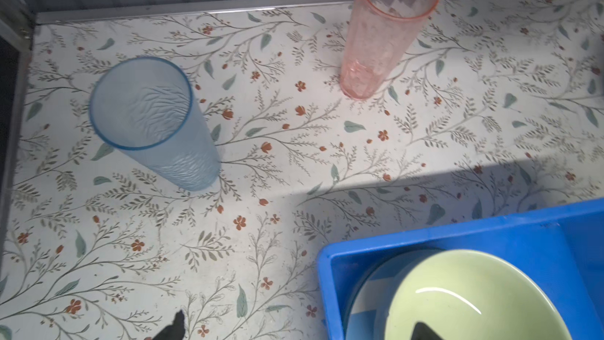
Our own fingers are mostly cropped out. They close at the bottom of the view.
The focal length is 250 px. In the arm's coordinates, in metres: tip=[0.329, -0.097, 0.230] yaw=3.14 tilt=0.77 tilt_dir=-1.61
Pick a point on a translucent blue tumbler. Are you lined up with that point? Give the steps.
Translucent blue tumbler: pixel (147, 118)
Going straight down, the gripper lands at: (285, 298)
Error right in the image: about -0.149 m
Error up in the image: about 0.176 m
Image right, in the arm's axes = (cos(yaw), sin(yaw)) = (cos(3.14), sin(3.14)) = (-1.000, 0.002)
Image up, in the arm's axes = (-sin(yaw), cos(yaw)) = (-0.002, -1.000)
Move = error right * image right + error up * image up = -0.149 * (-1.000, 0.002) + 0.176 * (-0.002, -1.000) = (0.149, -0.176) m
Goal = tip + move = (0.329, -0.097) + (0.149, -0.176) = (0.478, -0.273) m
Distance to move = sqrt(0.149^2 + (-0.176)^2) = 0.231 m
Lined up (within 0.02 m)? 0.231 >= 0.02, so no
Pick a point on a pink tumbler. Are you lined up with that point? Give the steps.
Pink tumbler: pixel (378, 48)
Going straight down, the gripper lands at: (285, 298)
Error right in the image: about 0.103 m
Error up in the image: about 0.250 m
Image right, in the arm's axes = (cos(yaw), sin(yaw)) = (cos(3.14), sin(3.14)) = (-1.000, 0.002)
Image up, in the arm's axes = (-sin(yaw), cos(yaw)) = (-0.002, -1.000)
Move = error right * image right + error up * image up = 0.103 * (-1.000, 0.002) + 0.250 * (-0.002, -1.000) = (-0.103, -0.250) m
Goal = tip + move = (0.329, -0.097) + (-0.103, -0.250) = (0.226, -0.347) m
Distance to move = sqrt((-0.103)^2 + (-0.250)^2) = 0.270 m
Lined up (within 0.02 m)? 0.270 >= 0.02, so no
